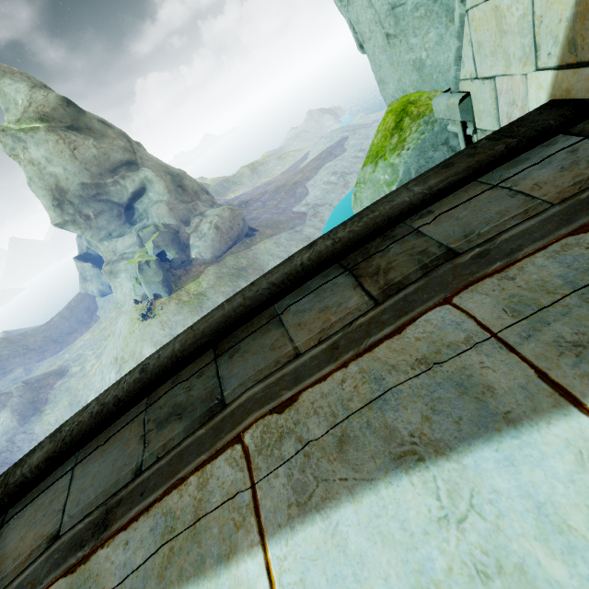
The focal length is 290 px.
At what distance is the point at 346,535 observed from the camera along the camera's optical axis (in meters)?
0.78

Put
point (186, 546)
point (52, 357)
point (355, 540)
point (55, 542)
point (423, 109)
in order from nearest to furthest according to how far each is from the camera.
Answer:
point (355, 540) → point (186, 546) → point (55, 542) → point (423, 109) → point (52, 357)

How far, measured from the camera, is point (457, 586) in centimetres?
62

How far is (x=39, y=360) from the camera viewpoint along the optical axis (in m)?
47.2

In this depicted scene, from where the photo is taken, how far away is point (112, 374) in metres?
29.7

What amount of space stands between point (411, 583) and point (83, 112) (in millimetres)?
46250

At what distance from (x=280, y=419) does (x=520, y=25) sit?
2501mm

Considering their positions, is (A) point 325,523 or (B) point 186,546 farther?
(B) point 186,546

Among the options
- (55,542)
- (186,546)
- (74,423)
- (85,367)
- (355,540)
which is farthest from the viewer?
(85,367)

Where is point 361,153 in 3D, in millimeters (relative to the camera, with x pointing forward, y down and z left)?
(48062, -23055, -10889)

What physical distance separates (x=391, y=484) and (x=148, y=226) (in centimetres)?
3897

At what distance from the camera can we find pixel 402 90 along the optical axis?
388 centimetres

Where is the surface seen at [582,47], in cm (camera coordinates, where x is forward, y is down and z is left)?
(144, -121, -141)

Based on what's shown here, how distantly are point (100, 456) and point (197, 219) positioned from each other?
3619 centimetres

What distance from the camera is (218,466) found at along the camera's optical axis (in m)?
1.14

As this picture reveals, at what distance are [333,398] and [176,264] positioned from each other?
112ft

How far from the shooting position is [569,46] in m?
1.50

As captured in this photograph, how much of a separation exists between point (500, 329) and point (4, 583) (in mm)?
2245

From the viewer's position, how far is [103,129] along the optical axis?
114ft

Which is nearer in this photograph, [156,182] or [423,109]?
[423,109]

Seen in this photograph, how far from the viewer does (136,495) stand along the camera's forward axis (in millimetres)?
1243

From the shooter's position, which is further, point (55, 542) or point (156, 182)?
point (156, 182)

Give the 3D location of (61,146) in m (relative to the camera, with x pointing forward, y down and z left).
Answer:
(32.19, -16.14, 25.50)
